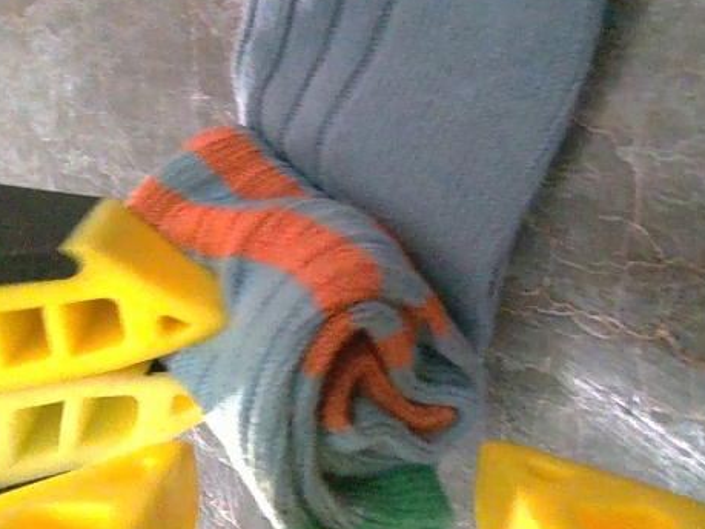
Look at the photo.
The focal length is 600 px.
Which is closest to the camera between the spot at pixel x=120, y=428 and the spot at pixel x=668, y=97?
spot at pixel x=668, y=97
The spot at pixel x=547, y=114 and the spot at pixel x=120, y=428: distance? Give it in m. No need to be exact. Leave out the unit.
0.10
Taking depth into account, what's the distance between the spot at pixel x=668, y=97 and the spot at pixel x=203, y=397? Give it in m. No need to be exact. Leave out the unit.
0.10
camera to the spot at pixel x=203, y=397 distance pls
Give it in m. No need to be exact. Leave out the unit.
0.11
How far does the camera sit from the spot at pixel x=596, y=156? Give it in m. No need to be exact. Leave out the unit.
0.11
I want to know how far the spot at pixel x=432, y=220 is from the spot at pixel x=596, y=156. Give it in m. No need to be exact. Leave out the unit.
0.03
